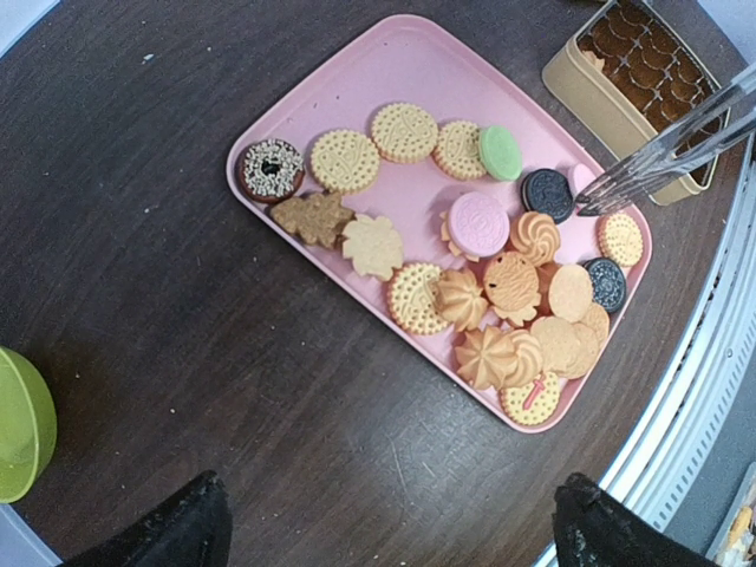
Input: Explaining to a person looking back at the camera: is the tan cookie at (x=345, y=158) on their left or right relative to the black cookie at (x=545, y=188)?
Output: right
Input: Turning the picture 90 degrees anticlockwise into portrait, which half would hold the black cookie at (x=545, y=188), the top or bottom?
Output: top
